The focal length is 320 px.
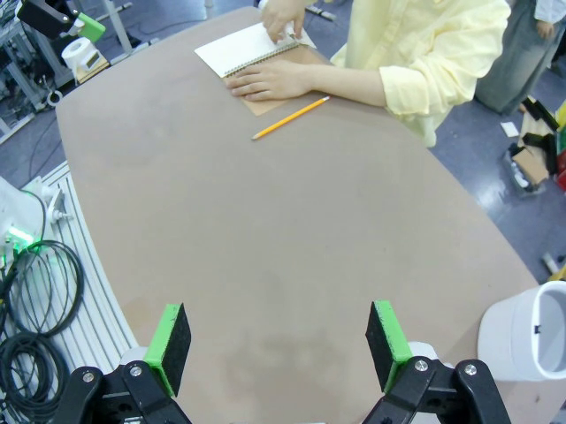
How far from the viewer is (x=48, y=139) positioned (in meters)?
1.682

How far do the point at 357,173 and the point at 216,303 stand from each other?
311mm

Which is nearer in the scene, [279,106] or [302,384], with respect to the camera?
[302,384]

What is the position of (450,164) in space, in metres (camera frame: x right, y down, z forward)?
(0.936, -0.314, 1.626)

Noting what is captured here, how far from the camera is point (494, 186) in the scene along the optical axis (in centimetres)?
157.3

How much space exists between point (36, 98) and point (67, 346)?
2.049 meters

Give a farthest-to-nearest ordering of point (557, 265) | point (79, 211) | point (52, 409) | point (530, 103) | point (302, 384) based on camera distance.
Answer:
point (530, 103) → point (557, 265) → point (79, 211) → point (52, 409) → point (302, 384)

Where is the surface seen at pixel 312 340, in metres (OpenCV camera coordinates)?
(0.040, 0.167, 0.426)

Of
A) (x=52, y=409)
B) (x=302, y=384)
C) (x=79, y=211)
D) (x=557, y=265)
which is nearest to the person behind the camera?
(x=302, y=384)

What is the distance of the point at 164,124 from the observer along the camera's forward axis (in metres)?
0.582

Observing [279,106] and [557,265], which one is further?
[557,265]

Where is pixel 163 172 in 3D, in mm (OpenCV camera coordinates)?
(-211, -84, 535)

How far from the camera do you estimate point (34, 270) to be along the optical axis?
600 mm

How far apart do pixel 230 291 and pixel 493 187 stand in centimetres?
172.5

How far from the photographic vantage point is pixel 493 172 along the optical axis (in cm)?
161.2

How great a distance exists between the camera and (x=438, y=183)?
527mm

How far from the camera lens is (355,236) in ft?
1.601

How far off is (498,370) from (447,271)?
0.592 ft

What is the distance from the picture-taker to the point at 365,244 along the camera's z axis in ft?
1.584

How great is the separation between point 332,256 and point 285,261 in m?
0.072

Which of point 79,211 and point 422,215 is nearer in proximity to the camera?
point 422,215

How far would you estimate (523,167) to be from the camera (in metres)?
1.462

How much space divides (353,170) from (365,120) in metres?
0.121
